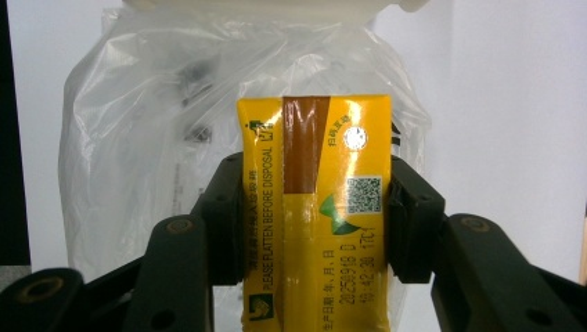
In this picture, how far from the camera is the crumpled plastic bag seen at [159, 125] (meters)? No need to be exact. About 0.23 m.
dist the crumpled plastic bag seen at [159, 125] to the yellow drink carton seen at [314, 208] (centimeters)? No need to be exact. About 19 cm.
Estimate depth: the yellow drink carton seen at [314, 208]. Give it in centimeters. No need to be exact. About 8 cm.
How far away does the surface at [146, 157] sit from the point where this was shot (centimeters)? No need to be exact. About 24 cm.
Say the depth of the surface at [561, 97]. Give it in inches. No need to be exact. About 10 in.
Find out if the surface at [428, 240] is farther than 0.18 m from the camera No.
